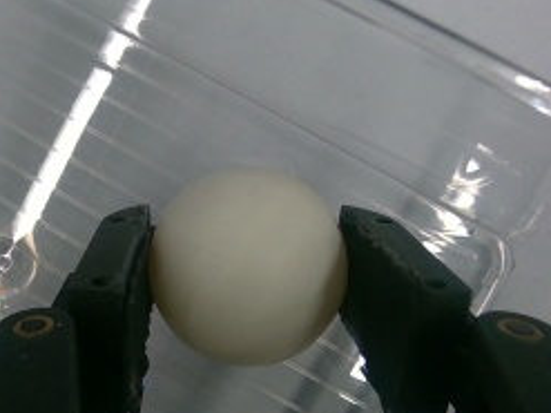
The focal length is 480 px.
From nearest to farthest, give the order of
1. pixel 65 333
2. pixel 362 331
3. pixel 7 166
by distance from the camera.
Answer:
pixel 65 333 → pixel 362 331 → pixel 7 166

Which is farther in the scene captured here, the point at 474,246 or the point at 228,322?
the point at 474,246

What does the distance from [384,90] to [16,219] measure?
0.116 meters

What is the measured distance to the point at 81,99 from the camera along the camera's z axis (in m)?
0.138

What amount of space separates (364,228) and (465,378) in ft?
0.091

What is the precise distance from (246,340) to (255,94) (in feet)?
0.280

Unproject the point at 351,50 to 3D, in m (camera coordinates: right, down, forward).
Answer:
(0.021, -0.045, 0.145)

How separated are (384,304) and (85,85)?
10.9 cm

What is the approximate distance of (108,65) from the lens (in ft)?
0.455

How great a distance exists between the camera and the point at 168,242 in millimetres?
80

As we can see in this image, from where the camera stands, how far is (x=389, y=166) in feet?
0.479

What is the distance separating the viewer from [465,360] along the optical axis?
6.6 centimetres

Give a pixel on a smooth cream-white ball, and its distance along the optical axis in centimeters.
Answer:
(246, 266), 7.6 centimeters

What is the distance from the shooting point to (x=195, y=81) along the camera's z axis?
141mm

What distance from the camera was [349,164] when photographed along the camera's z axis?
0.145 m

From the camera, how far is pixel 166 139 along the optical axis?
140 mm

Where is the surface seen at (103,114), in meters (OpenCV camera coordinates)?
(-0.051, -0.027, 0.139)

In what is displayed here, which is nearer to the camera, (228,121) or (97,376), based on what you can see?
(97,376)
